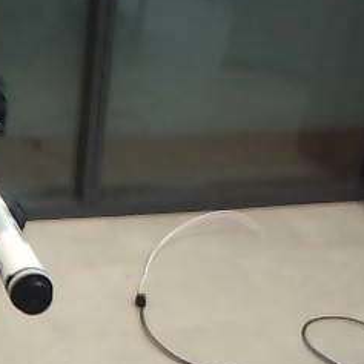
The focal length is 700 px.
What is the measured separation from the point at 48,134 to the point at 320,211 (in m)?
1.030

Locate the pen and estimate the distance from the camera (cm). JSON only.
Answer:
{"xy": [9, 247], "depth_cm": 24.4}

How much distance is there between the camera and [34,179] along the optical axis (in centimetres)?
201.4

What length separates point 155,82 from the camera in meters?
2.044

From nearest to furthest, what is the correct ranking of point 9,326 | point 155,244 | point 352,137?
point 9,326 → point 155,244 → point 352,137

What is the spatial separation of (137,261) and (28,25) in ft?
2.303

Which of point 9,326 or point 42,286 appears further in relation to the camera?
point 9,326

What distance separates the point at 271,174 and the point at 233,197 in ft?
0.470

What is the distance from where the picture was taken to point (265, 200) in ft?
7.880

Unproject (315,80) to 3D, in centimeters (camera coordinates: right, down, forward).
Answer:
(40.5, -30.8, 228.1)

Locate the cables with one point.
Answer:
(327, 357)

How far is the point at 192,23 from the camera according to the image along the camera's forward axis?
2.019 meters

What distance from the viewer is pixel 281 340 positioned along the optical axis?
1715 mm

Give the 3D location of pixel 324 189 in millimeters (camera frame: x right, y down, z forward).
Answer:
(482, 30, 2489)

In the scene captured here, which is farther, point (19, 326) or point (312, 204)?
point (312, 204)

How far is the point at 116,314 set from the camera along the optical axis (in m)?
1.692

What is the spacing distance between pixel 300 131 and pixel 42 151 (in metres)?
0.853

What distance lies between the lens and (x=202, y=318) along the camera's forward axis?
1.743m

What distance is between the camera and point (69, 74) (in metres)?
1.930
